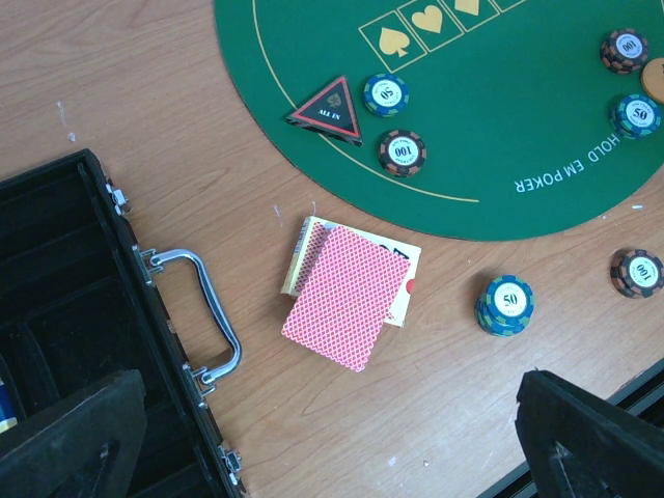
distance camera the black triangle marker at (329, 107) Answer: 35.0 centimeters
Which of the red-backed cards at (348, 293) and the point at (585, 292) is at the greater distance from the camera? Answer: the point at (585, 292)
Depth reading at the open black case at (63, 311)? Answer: 29.9 centimeters
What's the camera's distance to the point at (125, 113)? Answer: 34.7 centimeters
